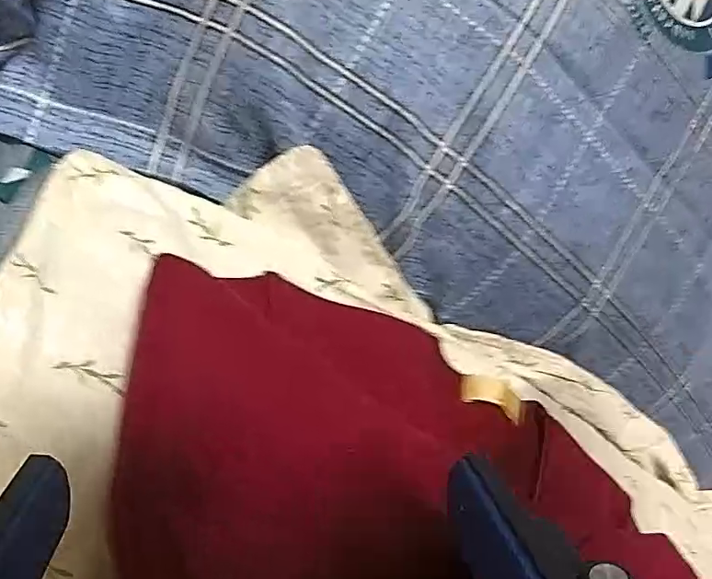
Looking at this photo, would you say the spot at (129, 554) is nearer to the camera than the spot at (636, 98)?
yes
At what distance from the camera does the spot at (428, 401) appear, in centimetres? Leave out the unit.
28.2
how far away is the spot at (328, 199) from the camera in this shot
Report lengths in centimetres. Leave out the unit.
29.3
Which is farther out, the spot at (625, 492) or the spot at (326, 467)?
spot at (625, 492)
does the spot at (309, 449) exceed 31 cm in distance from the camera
no
